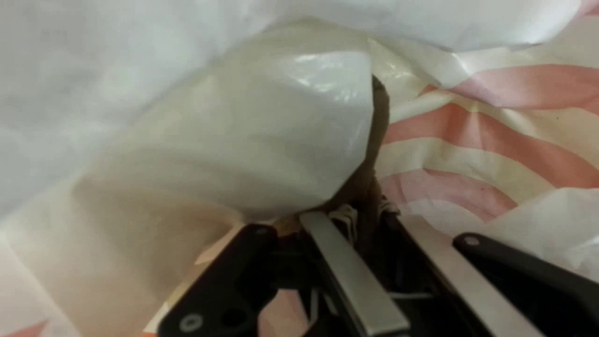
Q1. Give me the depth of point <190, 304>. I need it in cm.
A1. 8.5

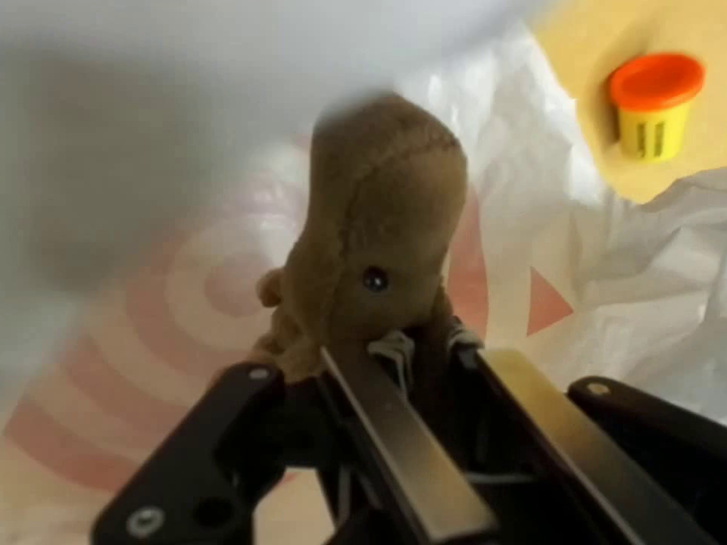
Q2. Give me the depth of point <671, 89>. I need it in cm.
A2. 36.3

